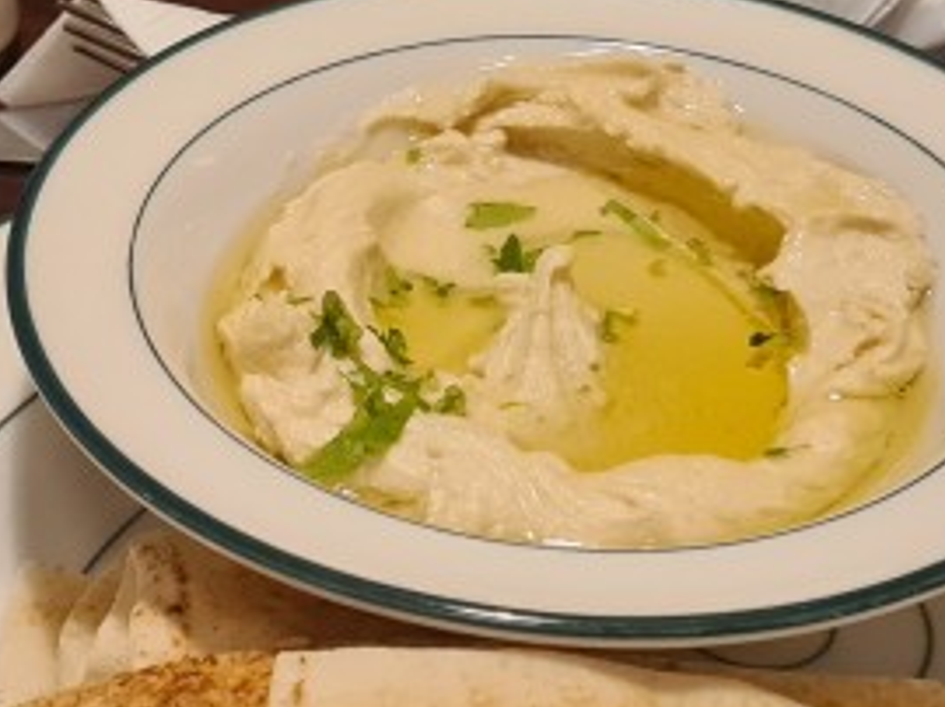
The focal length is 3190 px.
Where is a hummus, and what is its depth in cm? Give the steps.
Pixel: (582, 316)
Edges: (232, 302), (925, 323)
Size in the image = √((925 - 232)² + (323 - 302)²) = 693 px
Actual size ≈ 10.4 cm
Distance from the camera = focal length · actual size / size in the image = 3190 · 10.4 / 693 = 47.9 cm
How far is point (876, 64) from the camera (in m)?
0.506
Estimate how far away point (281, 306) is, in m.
0.457
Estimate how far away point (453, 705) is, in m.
0.395
